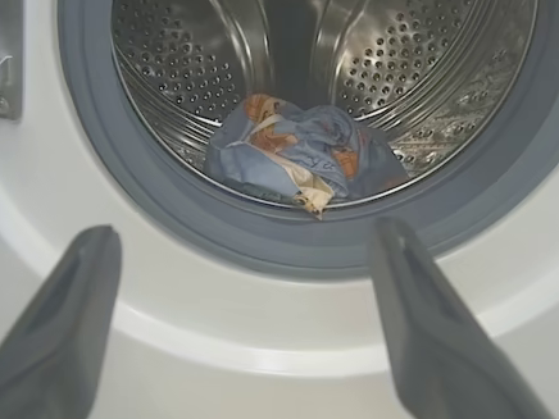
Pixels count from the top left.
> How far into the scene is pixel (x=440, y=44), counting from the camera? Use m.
0.673 m
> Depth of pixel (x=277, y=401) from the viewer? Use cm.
48.2 cm
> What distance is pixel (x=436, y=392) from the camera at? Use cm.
7.7 cm
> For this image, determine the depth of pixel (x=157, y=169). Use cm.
38.9 cm
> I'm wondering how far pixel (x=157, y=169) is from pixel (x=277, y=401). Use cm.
20.3 cm
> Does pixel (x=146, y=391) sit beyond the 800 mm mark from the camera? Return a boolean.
false
